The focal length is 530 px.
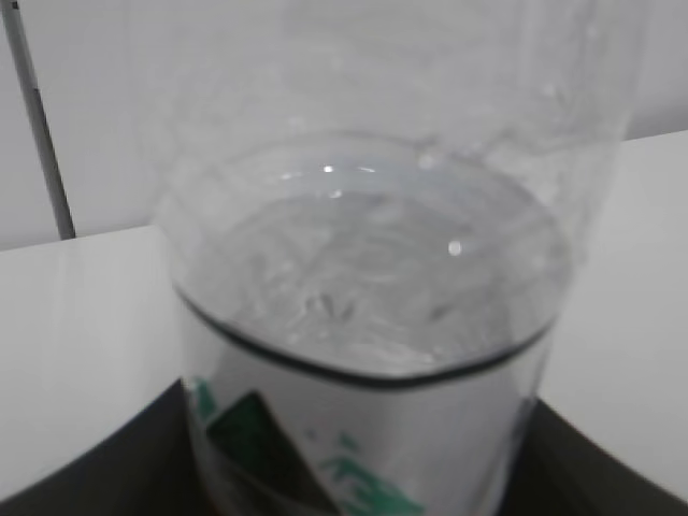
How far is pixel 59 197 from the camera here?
0.981 ft

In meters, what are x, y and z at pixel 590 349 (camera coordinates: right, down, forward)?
(0.107, 0.047, 0.231)

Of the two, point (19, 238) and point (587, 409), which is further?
point (19, 238)

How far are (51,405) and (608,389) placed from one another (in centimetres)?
21.4

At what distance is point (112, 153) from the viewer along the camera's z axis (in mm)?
298

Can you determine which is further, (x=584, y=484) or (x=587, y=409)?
(x=587, y=409)

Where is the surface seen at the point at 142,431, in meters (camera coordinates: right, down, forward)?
(-0.032, 0.030, 0.084)

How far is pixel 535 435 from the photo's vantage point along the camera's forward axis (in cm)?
8.6

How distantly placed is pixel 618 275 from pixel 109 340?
0.254 metres

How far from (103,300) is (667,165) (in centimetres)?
41.4

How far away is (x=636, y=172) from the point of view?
40.6 centimetres

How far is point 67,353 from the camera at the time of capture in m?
0.223

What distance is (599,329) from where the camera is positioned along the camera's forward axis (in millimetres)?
243

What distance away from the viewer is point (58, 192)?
0.977 ft

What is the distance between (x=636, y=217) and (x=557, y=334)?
5.86 inches

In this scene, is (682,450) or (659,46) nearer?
(682,450)

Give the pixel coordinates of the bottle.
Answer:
[366, 324]

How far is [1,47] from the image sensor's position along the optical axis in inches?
10.08
